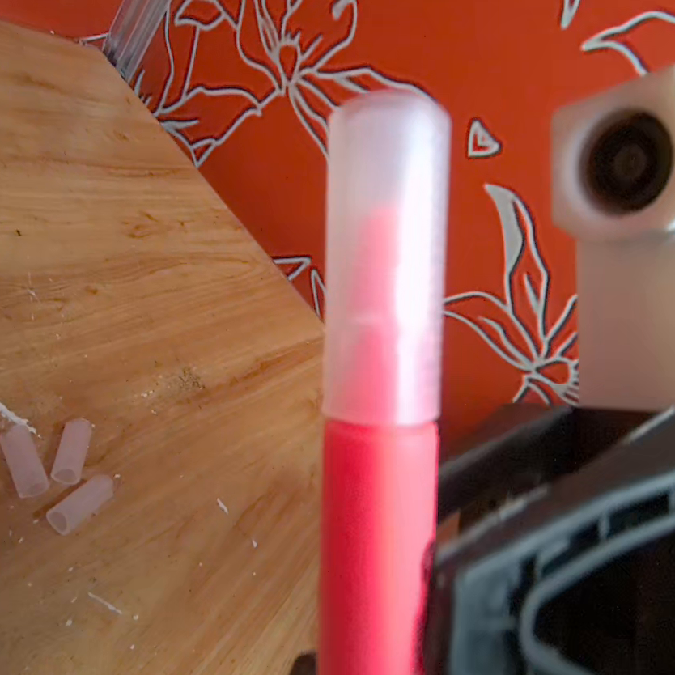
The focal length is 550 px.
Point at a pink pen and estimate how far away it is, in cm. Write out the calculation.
Location: (385, 239)
Edges: (323, 482), (436, 485)
Size in the image = √((436 − 323)² + (485 − 482)²) = 113 px
Real size ≈ 1.4 cm
Depth = focal length × real size ÷ size in the image = 550 × 1.4 ÷ 113 = 6.8 cm
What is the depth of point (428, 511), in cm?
6.8
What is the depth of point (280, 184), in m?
0.721
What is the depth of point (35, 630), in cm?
26.2
